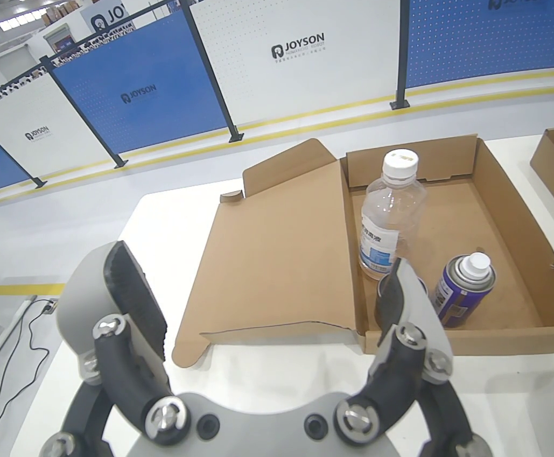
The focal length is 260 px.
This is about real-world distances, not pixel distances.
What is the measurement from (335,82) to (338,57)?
182 millimetres

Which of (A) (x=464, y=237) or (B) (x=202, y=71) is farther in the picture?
(B) (x=202, y=71)

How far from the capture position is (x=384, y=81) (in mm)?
2144

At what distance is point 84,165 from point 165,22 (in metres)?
2.030

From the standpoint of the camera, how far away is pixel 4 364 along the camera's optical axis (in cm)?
132.0

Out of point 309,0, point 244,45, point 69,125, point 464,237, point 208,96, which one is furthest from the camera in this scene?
point 69,125

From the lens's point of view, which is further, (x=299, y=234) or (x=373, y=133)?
(x=373, y=133)

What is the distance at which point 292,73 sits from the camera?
214.0 centimetres

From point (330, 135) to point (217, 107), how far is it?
106.8 centimetres

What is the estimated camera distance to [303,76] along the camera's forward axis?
2.148 meters

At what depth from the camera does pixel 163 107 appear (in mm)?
2408

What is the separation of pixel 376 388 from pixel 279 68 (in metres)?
2.435

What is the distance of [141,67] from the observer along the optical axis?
2.149 metres

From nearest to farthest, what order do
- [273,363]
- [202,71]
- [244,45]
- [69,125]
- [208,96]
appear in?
[273,363] < [244,45] < [202,71] < [208,96] < [69,125]

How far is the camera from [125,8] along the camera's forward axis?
7.992 ft

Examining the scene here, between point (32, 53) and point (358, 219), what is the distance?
4.519 m

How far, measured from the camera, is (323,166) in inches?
18.68

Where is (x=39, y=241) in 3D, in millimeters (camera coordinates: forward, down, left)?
(2164, 109, 2198)

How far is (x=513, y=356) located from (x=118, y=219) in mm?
2419

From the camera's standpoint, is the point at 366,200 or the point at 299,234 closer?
the point at 366,200

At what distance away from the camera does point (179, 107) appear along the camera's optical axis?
94.43 inches

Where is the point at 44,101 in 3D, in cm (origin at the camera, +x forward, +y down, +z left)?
(240.9, -130.1, 234.5)

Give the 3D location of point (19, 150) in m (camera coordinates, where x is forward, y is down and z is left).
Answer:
(2.877, -0.981, 3.166)
